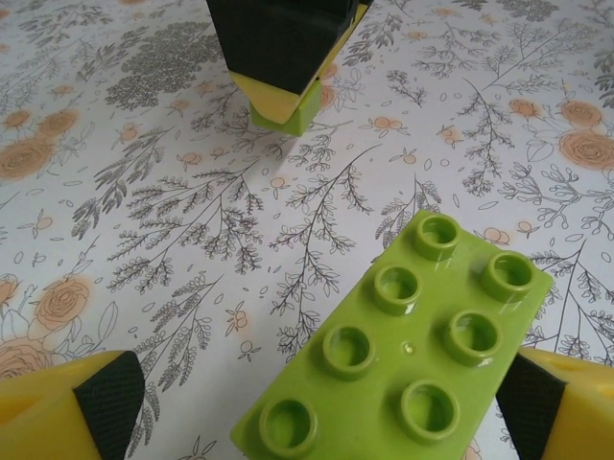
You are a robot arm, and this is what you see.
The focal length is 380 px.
### quick check: the lime-green six-stud brick @ (403, 359) left or right of the tool tip
A: left B: right
B

### Teleop check: in the wrist view, should I jog up or down to line up with the lime-green six-stud brick @ (403, 359), and how far?
A: 2.1 centimeters up B: 2.1 centimeters down
A

